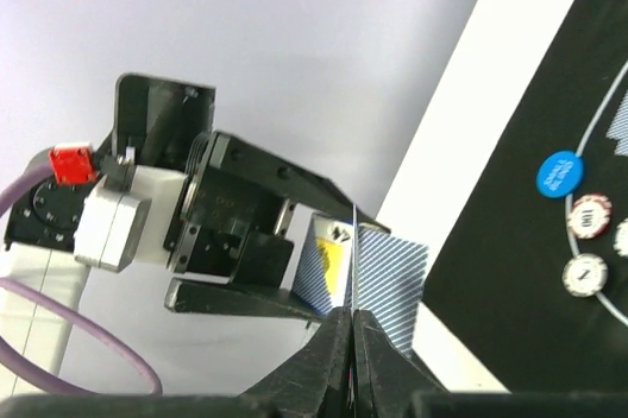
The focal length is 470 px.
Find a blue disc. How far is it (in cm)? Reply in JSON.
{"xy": [560, 173], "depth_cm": 48.8}
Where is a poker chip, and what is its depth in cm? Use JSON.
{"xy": [584, 274], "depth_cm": 43.2}
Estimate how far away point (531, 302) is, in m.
0.494
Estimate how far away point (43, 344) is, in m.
0.348
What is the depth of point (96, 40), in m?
0.543
